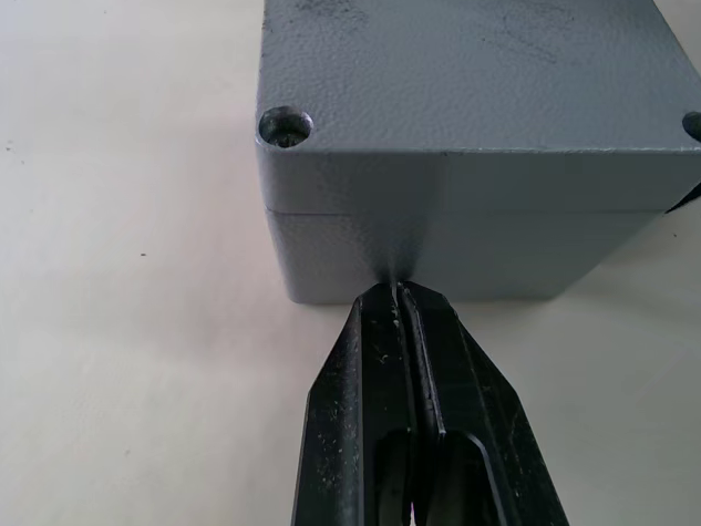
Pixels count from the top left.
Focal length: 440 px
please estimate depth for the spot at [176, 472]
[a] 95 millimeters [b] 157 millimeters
a
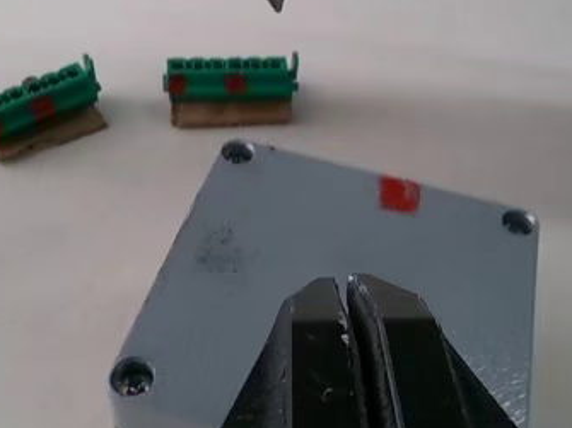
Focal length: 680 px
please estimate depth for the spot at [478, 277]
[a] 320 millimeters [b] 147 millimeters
b
